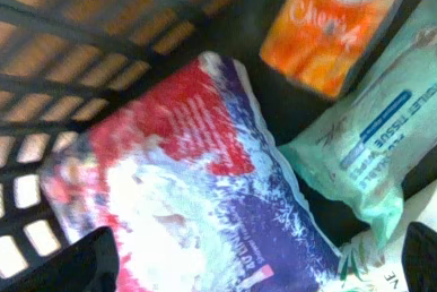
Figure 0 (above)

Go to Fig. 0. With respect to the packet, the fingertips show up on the left side of the frame.
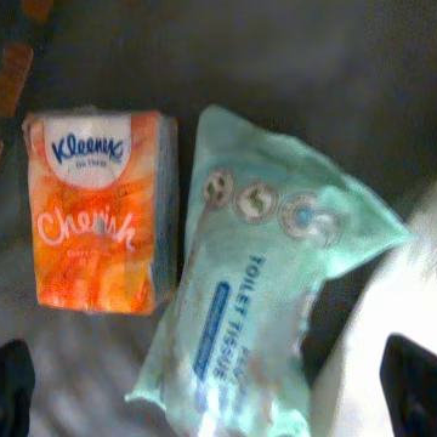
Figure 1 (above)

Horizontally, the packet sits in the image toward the left.
